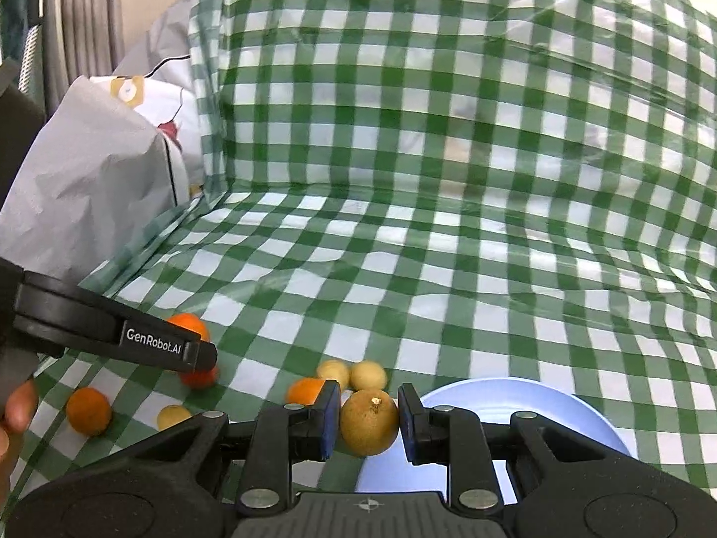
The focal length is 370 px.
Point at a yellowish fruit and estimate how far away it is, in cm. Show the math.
Location: (368, 416)
Endpoints: (369, 389), (369, 455)
Apparent size = 455 - 389 = 66 px
True size ≈ 2.4 cm
Distance = focal length * true size / apparent size = 370 * 2.4 / 66 = 13.5 cm
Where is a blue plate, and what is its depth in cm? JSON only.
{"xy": [495, 397], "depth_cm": 25.5}
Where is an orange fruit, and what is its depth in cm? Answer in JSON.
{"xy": [88, 409], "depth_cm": 20.8}
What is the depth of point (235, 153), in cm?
49.4
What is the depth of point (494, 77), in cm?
37.9
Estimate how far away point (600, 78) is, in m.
0.346
